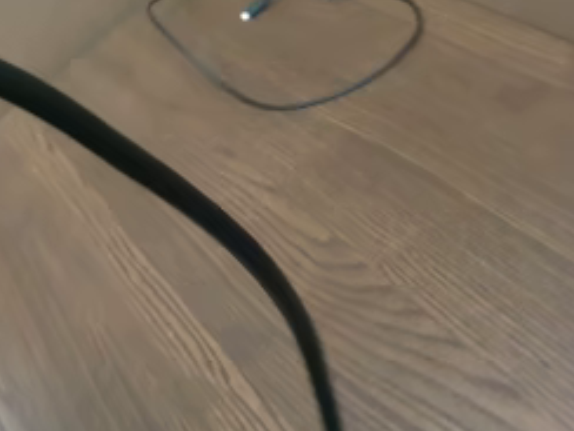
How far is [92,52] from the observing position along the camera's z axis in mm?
905

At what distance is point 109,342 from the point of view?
2.044ft

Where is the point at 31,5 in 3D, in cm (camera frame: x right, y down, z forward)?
(-29.6, -24.2, 85.0)

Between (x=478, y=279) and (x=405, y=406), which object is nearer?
(x=405, y=406)

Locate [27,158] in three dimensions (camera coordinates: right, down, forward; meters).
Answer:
(-0.288, -0.062, 0.820)

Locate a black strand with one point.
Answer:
(182, 199)

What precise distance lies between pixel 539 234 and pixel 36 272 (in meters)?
0.442

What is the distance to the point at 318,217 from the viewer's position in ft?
2.053

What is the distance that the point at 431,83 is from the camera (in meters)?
0.671

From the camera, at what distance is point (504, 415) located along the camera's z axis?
1.579 feet

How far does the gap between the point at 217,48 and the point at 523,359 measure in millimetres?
470

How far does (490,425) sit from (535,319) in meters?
0.077

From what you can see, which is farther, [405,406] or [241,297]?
[241,297]

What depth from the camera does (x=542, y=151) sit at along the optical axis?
1.927ft

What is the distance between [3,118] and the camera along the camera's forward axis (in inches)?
35.05

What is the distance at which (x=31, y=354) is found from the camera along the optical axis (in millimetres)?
645

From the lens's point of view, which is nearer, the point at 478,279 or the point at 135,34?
the point at 478,279

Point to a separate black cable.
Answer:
(262, 5)

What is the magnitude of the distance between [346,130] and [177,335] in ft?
0.748
